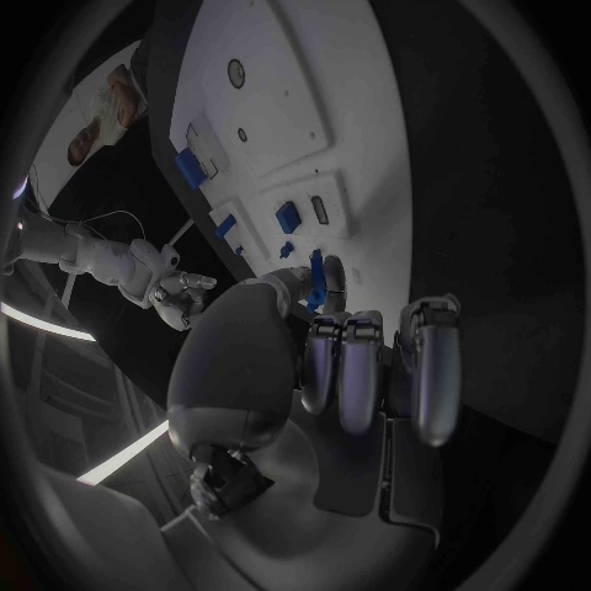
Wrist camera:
Q: What's the camera's distance to the surface at (257, 271)? Answer in a sentence.
A: By my estimate, the surface at (257, 271) is 16.9 inches from the camera.
Q: How far does the camera sit from the surface at (292, 211)? Answer in a sentence.
A: The photo places the surface at (292, 211) at a depth of 6.5 inches.
Q: Judging by depth only, is the surface at (256, 176) nearer to the viewer than the surface at (294, 131)? Reply YES or NO.
A: NO.
Q: Compare the surface at (429, 280) with the surface at (222, 152): which one is closer to the camera? Answer in a sentence.
A: Depth-wise, of the surface at (429, 280) and the surface at (222, 152), the nearer is the surface at (429, 280).
Q: Give the depth of the surface at (368, 283) relative to the camera. Answer in a sentence.
A: The camera sees the surface at (368, 283) at a depth of 7.2 inches.
Q: How far is it from the surface at (294, 131) over to the surface at (257, 271)? Answer in a sentence.
A: The distance separating the surface at (294, 131) and the surface at (257, 271) is roughly 13.6 inches.
